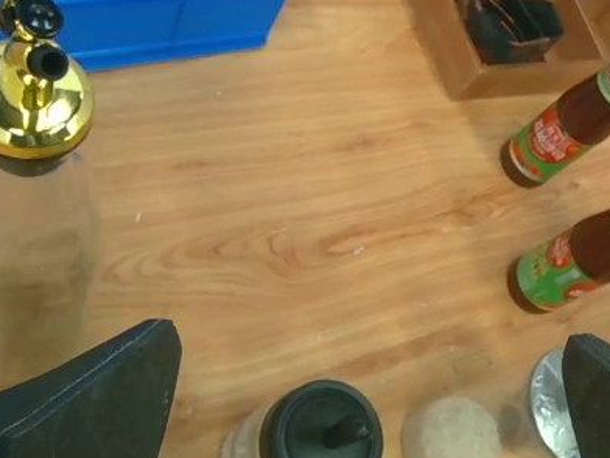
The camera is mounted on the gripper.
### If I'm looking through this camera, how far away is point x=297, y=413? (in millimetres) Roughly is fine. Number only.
334

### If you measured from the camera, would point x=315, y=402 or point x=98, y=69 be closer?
point x=315, y=402

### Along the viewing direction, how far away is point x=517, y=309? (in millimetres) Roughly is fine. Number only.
553

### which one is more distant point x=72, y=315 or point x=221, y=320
point x=221, y=320

